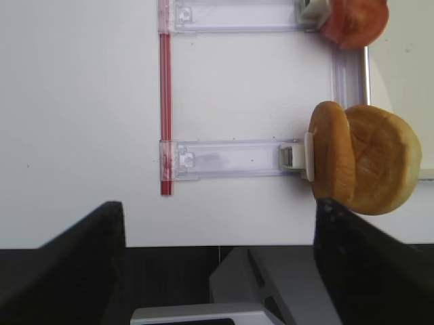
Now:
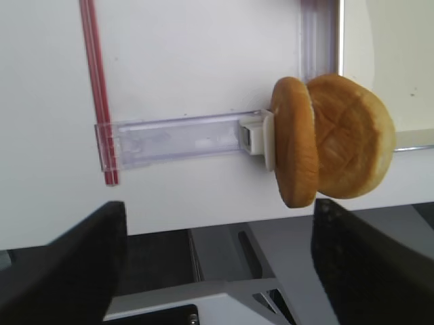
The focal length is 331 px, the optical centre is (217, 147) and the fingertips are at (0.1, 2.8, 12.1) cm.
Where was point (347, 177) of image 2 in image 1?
[380, 191]
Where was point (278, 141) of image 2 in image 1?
[316, 158]
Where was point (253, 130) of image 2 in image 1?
[294, 147]
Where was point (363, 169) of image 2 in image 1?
[394, 181]
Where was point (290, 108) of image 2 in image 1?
[329, 119]
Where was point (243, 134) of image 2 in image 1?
[283, 156]
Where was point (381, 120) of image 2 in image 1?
[406, 134]
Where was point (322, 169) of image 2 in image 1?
[357, 187]
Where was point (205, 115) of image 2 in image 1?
[251, 140]
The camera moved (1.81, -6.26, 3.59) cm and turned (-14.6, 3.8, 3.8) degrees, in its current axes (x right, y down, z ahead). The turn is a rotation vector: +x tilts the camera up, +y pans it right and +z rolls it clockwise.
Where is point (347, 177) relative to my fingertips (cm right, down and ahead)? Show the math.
In image 1: (380, 191)
Lens distortion: small
With the camera's turn undone = (380, 191) rotated by (14.6, -3.8, -3.8) degrees = (354, 96)
Disparity in y = 96 - 177 = -81 px
Pixels from centre = 96 - 147 = -51 px
Depth = (focal length * move down - pixels from centre * move ahead) / disparity = (331 * (-6.26) - (-51) * 3.59) / (-81) = (-2072.06 - (-183.09)) / (-81) = -1888.97 / (-81) = 23.3 cm
Right of the camera = (x - centre x) * depth / focal length = (347 - 217) * 23.3 / 331 = 9.2 cm
Down from the camera = (y - centre y) * depth / focal length = (177 - 147) * 23.3 / 331 = 2.1 cm
From the fingertips = (right, down, depth) - fingertips = (9.2, 2.1, 23.3) - (0.1, 2.8, 12.1) = (9.1, -0.7, 11.2) cm
Would the fingertips close on that exact spot? no
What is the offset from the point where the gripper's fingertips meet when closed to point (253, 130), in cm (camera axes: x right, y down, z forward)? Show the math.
In image 1: (294, 147)
Lens distortion: small
With the camera's turn undone = (294, 147) rotated by (14.6, -3.8, -3.8) degrees = (270, 57)
Disparity in y = 57 - 130 = -73 px
Pixels from centre = 57 - 147 = -90 px
Depth = (focal length * move down - pixels from centre * move ahead) / disparity = (331 * (-6.26) - (-90) * 3.59) / (-73) = (-2072.06 - (-323.1)) / (-73) = -1748.96 / (-73) = 24.0 cm
Right of the camera = (x - centre x) * depth / focal length = (253 - 217) * 24.0 / 331 = 2.6 cm
Down from the camera = (y - centre y) * depth / focal length = (130 - 147) * 24.0 / 331 = -1.2 cm
From the fingertips = (right, down, depth) - fingertips = (2.6, -1.2, 24.0) - (0.1, 2.8, 12.1) = (2.5, -4.0, 11.9) cm
Would the fingertips close on that exact spot? no
